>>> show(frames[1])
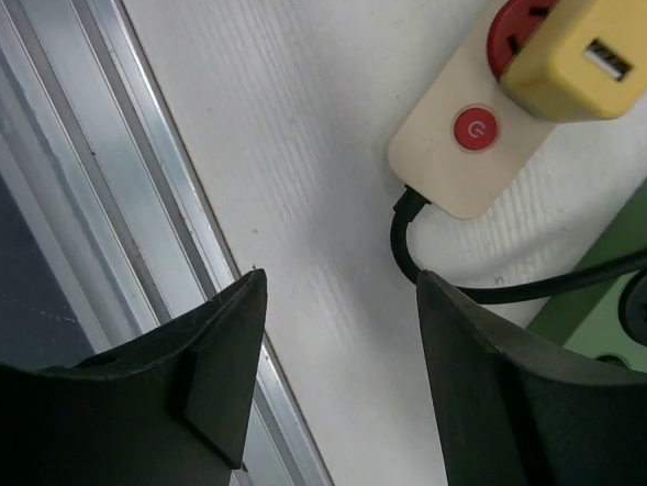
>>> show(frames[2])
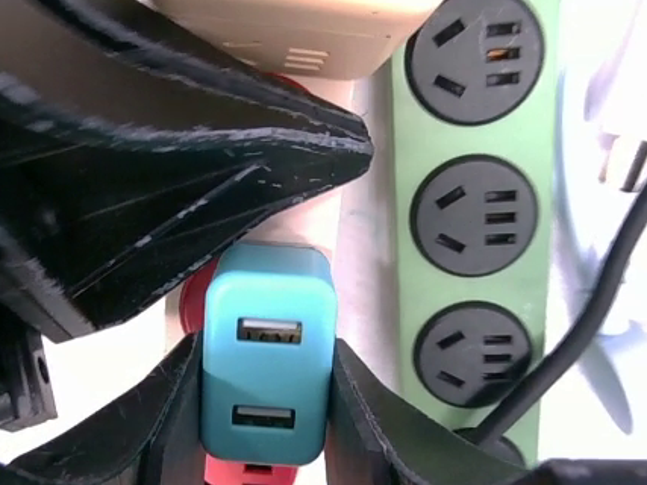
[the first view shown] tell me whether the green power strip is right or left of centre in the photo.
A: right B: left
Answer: A: right
